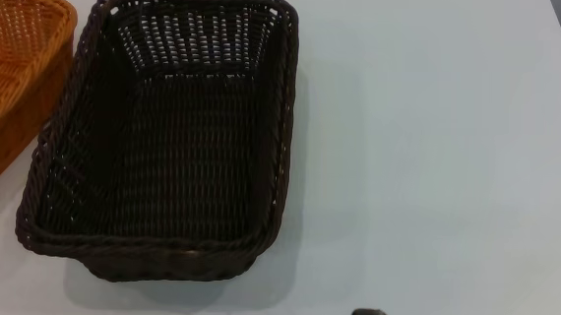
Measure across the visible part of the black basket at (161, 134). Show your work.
Real size ≈ 22.4 cm
Edge pixels: (44, 126), (291, 145)
Apparent size = sqrt((291 - 44)^2 + (145 - 126)^2) = 248 px
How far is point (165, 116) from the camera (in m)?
0.646
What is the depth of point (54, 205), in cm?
51.2
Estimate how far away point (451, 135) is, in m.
0.605
